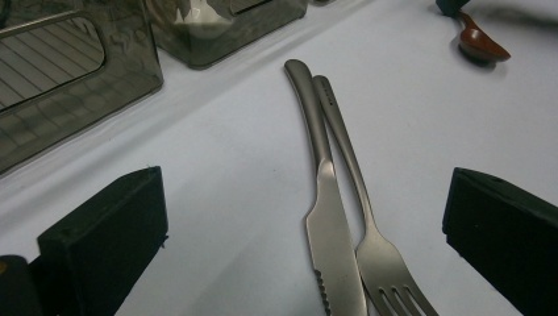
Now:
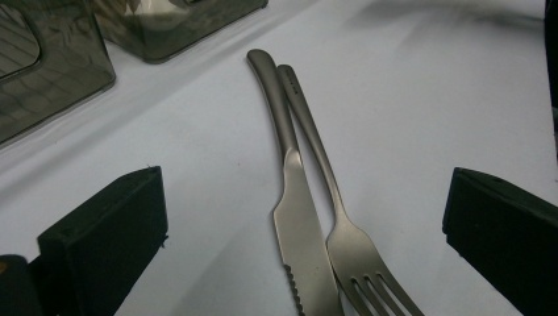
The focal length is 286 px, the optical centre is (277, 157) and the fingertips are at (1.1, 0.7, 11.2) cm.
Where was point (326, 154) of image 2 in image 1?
[358, 166]
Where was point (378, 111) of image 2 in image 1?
[411, 125]
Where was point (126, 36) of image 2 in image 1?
[175, 43]
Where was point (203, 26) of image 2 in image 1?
[244, 35]
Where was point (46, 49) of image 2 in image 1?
[109, 56]
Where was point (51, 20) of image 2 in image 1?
[115, 30]
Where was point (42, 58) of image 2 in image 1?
[105, 64]
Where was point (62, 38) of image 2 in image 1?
[122, 46]
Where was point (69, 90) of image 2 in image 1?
[122, 92]
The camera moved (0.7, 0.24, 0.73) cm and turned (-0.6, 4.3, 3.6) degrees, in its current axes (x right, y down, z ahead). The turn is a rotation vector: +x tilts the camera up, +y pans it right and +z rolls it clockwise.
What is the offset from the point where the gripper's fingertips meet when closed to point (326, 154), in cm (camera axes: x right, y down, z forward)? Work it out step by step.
In image 1: (358, 166)
Lens distortion: small
With the camera's turn undone = (358, 166) rotated by (0.6, -4.3, -3.6) degrees = (336, 159)
Parallax in x = 336 - 326 = 10 px
Pixels from centre = 336 - 277 = 59 px
Depth = (focal length * move right - pixels from centre * move ahead) / parallax = (286 * 0.7 - 59 * 0.73) / 10 = (200.2 - 43.07) / 10 = 157.13 / 10 = 15.7 cm
Right of the camera = (x - centre x) * depth / focal length = (326 - 277) * 15.7 / 286 = 2.7 cm
Down from the camera = (y - centre y) * depth / focal length = (154 - 157) * 15.7 / 286 = -0.2 cm
From the fingertips = (right, down, depth) - fingertips = (2.7, -0.2, 15.7) - (1.1, 0.7, 11.2) = (1.6, -0.9, 4.5) cm
Is that point where the fingertips would close? no
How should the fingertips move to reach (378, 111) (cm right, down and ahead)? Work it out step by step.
In image 1: (411, 125)
Lens distortion: small
With the camera's turn undone = (411, 125) rotated by (0.6, -4.3, -3.6) degrees = (384, 116)
Parallax in x = 384 - 378 = 6 px, too small to triangulate
Depth ≈ 19.6 cm
Right of the camera = (x - centre x) * depth / focal length = (378 - 277) * 19.6 / 286 = 6.9 cm
Down from the camera = (y - centre y) * depth / focal length = (111 - 157) * 19.6 / 286 = -3.2 cm
From the fingertips = (right, down, depth) - fingertips = (6.9, -3.2, 19.6) - (1.1, 0.7, 11.2) = (5.8, -3.9, 8.4) cm
Is that point where the fingertips would close? no
